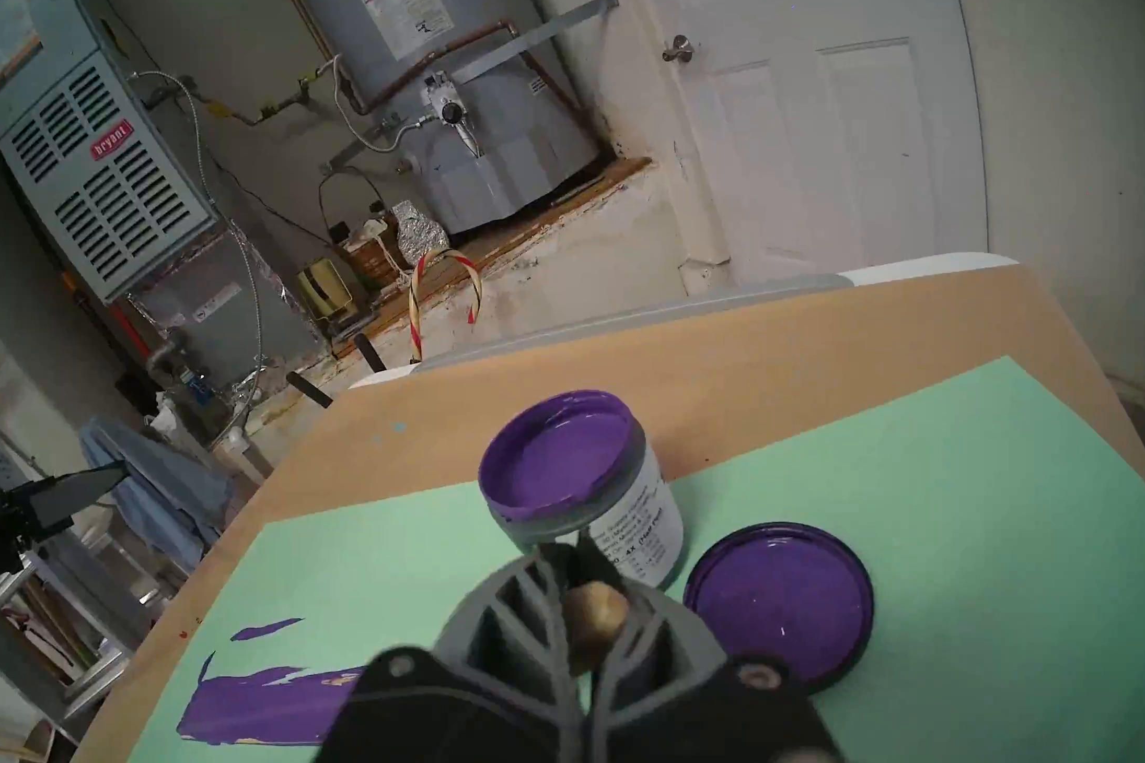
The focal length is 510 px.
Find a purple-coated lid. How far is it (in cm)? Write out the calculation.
Position in the image: (779, 589)
Edges: (698, 560), (870, 632)
Size in the image = sqrt((870 - 698)^2 + (632 - 560)^2) = 186 px
Real size ≈ 7.2 cm
Distance from the camera = focal length * real size / size in the image = 510 * 7.2 / 186 = 19.7 cm
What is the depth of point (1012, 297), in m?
0.26
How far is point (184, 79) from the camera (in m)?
1.02
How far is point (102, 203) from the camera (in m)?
0.96
